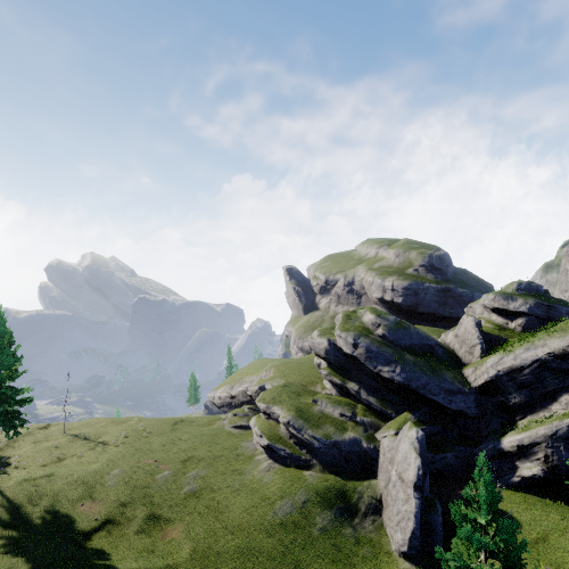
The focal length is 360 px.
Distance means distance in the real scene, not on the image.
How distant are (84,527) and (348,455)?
22.7 meters

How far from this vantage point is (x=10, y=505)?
27064 mm

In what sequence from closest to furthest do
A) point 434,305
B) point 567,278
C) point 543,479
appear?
point 543,479 → point 434,305 → point 567,278

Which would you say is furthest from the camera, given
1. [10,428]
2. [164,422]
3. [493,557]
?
[164,422]

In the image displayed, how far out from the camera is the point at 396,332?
36871 millimetres

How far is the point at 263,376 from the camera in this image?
53863 mm

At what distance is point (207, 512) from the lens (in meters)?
29.0

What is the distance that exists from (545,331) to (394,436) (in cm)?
1484

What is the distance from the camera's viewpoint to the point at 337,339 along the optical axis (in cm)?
3957

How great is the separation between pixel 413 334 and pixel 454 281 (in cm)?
2870

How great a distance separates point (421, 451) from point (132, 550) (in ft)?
74.4

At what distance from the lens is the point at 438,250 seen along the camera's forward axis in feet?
212

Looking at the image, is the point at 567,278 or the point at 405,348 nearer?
the point at 405,348

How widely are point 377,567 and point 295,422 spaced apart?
14.2 metres

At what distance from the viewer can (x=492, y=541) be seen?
43.0 ft

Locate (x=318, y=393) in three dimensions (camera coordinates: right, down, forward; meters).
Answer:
(4.00, 13.17, 42.27)

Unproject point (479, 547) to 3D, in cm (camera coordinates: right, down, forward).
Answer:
(727, 986, 1273)

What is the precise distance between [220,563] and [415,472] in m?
15.5

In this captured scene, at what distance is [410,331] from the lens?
3707 centimetres

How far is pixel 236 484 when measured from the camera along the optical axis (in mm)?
32259

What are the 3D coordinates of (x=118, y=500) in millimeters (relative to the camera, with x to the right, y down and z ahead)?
(-14214, 18667, 29663)

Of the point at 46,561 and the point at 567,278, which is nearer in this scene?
the point at 46,561

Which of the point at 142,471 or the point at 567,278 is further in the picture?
the point at 567,278
